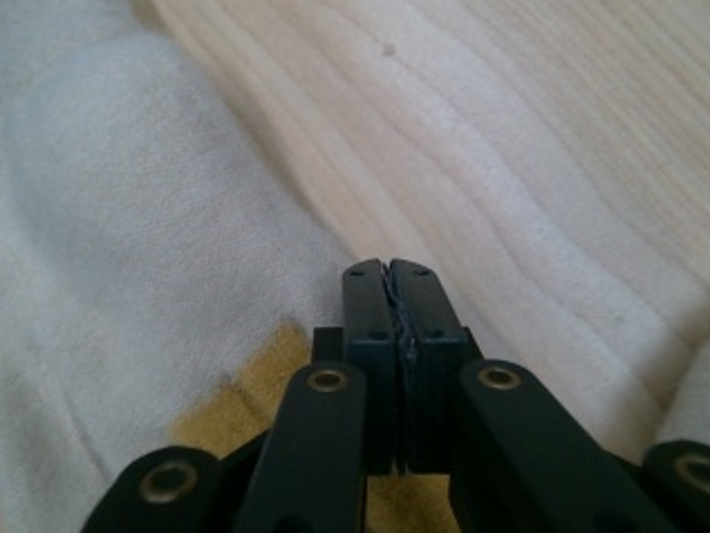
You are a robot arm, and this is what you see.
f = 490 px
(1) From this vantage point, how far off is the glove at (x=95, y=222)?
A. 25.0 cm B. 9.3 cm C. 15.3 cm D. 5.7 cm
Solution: B
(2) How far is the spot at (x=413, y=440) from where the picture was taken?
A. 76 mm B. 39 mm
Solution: A
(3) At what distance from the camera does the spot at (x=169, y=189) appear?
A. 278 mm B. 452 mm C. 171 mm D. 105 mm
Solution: D
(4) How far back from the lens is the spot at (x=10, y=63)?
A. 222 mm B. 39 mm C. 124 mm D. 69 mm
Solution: C
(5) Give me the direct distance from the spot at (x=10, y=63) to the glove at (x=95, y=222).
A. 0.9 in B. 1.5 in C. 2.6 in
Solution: C
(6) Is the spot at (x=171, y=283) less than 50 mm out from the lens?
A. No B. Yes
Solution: A
